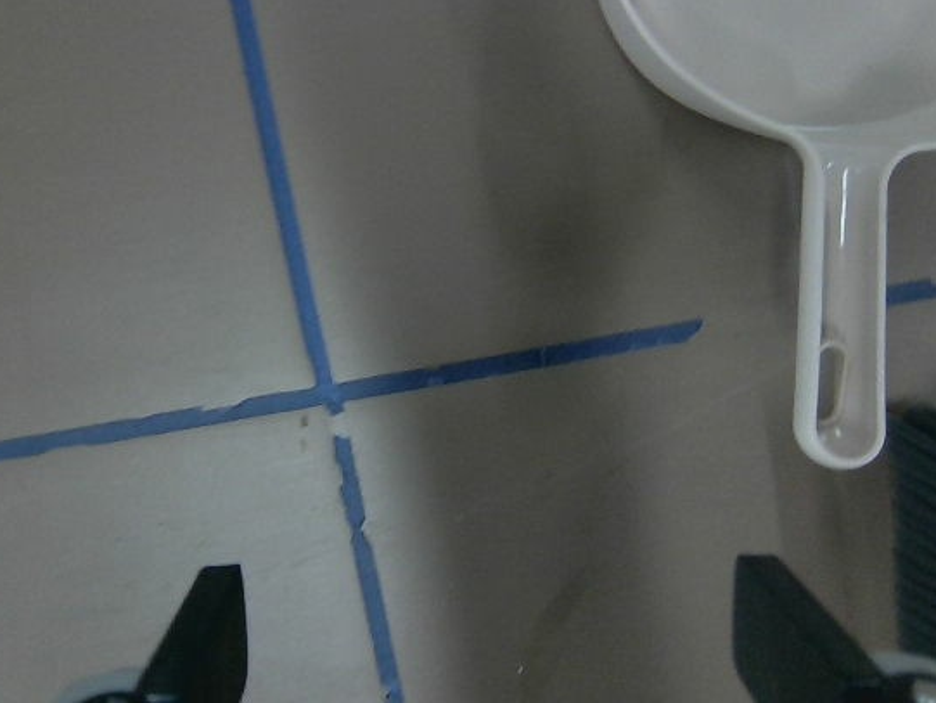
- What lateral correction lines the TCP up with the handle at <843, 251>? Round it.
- 0.15 metres to the right.
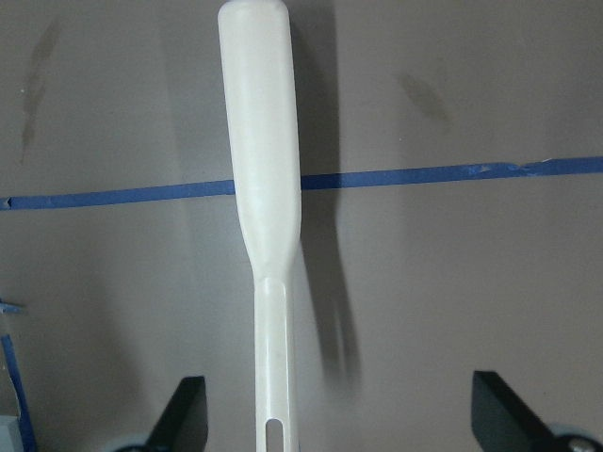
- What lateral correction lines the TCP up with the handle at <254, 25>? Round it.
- 0.04 metres to the left.
